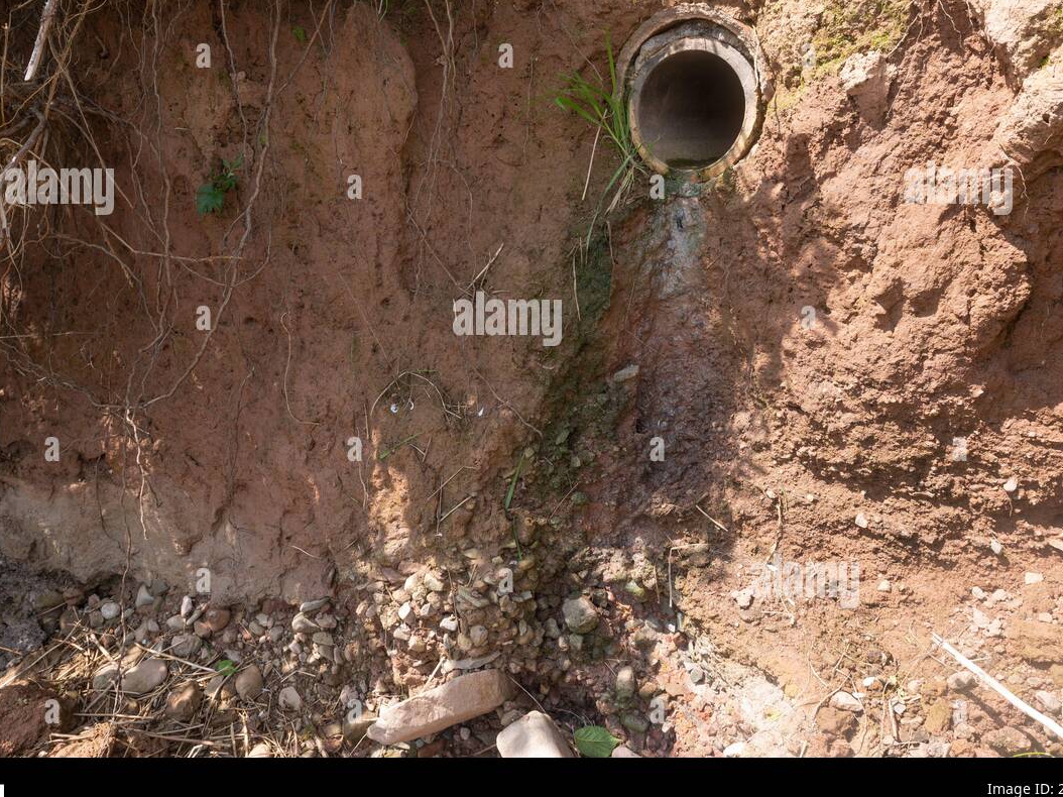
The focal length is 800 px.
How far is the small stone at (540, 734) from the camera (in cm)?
245.5
